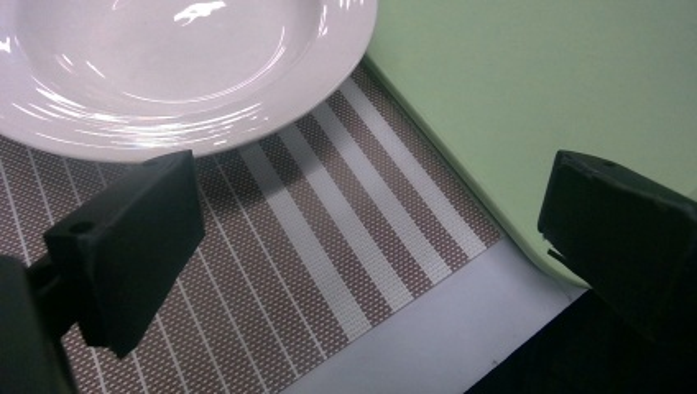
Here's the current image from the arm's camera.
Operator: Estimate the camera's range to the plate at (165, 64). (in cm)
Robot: 19.7
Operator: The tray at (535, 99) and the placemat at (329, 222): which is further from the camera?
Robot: tray
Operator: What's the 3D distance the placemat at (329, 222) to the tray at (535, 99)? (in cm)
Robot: 14.9
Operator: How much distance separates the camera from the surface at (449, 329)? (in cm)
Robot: 15.8
